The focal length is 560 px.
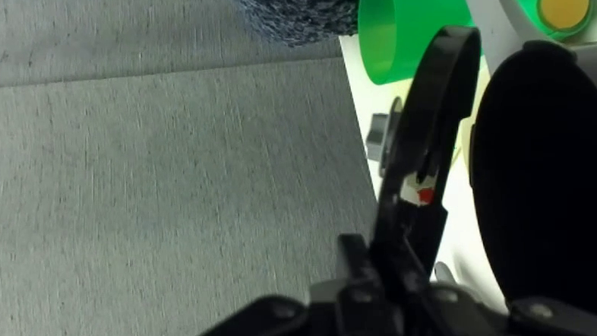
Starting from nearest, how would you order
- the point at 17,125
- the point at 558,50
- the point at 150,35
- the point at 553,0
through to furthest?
1. the point at 558,50
2. the point at 553,0
3. the point at 17,125
4. the point at 150,35

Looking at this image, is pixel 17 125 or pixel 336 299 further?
pixel 17 125

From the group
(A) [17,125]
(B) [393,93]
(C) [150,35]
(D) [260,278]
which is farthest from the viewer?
(C) [150,35]

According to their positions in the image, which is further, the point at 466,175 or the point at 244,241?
the point at 244,241

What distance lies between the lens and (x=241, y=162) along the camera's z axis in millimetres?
977

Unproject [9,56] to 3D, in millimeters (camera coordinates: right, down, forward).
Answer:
(-541, -208, 1028)

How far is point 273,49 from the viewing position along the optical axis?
108.1 cm

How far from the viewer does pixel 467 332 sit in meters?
0.108

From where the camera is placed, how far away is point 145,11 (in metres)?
1.093

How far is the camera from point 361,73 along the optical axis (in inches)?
27.46

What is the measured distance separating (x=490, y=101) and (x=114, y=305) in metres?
0.753

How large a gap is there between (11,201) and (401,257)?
920mm

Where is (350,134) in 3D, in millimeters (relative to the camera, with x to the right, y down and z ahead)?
(93, -59, 1016)

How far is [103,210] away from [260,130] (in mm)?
306

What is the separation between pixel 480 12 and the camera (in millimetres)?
269

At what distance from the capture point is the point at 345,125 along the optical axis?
3.363 ft

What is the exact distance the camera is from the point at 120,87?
3.354 feet

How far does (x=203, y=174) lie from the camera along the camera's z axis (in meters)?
0.962

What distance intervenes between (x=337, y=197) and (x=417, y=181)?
31.47 inches

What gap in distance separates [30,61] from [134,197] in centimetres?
34.4

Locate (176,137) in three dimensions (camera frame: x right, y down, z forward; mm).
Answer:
(-218, -55, 988)

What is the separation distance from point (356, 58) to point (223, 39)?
441 millimetres

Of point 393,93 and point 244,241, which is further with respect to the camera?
point 244,241
